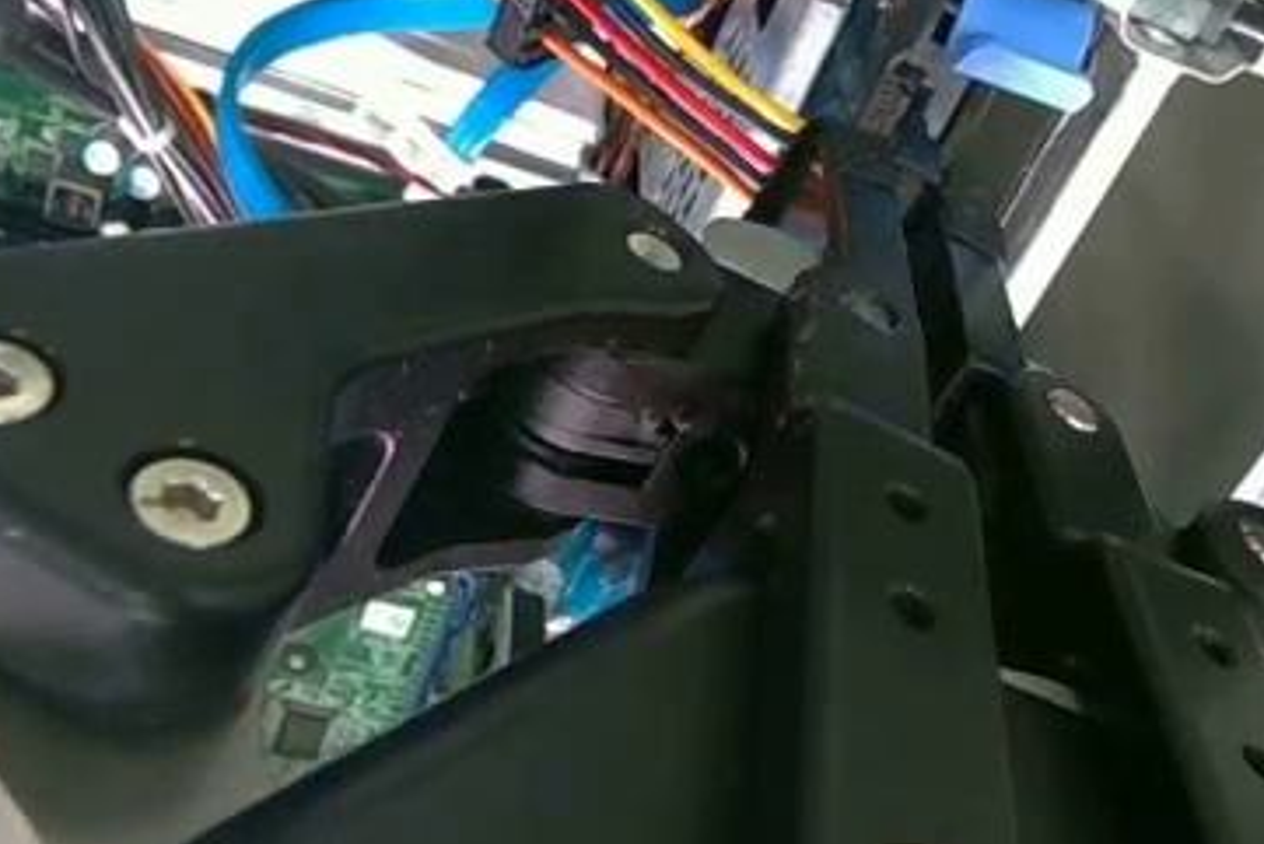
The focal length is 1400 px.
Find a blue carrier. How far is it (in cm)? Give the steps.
Pixel: (1024, 29)
Edges: (958, 12), (1089, 59)
Size in the image = sqrt((1089 - 958)^2 + (59 - 12)^2) = 139 px
Actual size: about 1.7 cm
Distance = focal length * actual size / size in the image = 1400 * 1.7 / 139 = 17.1 cm
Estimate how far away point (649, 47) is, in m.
0.155
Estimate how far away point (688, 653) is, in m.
0.080
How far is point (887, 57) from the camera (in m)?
0.166
